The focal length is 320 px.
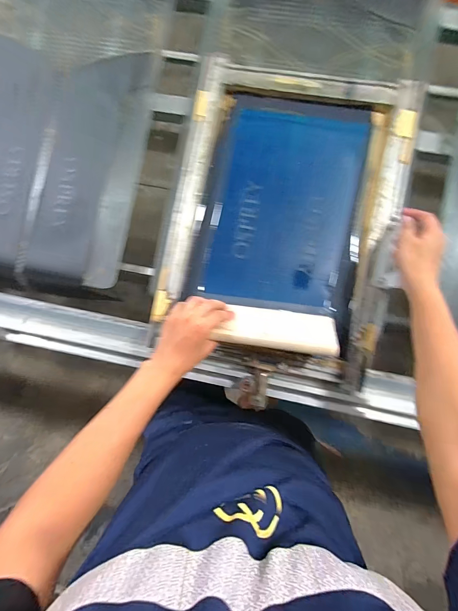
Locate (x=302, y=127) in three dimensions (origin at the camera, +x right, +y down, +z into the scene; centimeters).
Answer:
(13.5, -32.9, 60.0)

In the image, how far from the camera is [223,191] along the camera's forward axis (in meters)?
0.624

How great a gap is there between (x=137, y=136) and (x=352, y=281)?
1.636ft

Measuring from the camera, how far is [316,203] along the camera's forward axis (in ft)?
1.986

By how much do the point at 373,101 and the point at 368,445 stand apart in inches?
44.74

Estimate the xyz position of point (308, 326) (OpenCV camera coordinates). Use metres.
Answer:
(0.134, 0.036, 0.546)

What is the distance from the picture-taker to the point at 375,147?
1.936 feet

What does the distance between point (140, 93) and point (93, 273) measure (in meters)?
0.368

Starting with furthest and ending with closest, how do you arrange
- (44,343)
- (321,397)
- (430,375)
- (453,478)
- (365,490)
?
(365,490) → (44,343) → (321,397) → (430,375) → (453,478)

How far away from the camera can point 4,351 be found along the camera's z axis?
1.432m

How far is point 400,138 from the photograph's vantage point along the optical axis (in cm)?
56.9

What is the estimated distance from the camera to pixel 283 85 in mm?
602

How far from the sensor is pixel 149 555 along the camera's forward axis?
236 millimetres

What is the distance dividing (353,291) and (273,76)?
42.6cm

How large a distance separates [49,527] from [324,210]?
23.59 inches

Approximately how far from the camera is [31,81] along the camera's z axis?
65.3 cm

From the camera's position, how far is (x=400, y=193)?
1.872 feet

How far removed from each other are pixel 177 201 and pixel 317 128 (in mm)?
289

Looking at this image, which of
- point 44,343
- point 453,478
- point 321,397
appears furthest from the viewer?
point 44,343

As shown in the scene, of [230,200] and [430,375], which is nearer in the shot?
[430,375]

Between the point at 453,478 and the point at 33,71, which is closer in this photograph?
the point at 453,478

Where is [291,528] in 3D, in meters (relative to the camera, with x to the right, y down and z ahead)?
(0.056, 0.201, 0.293)

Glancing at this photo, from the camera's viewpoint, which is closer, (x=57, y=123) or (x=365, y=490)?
(x=57, y=123)
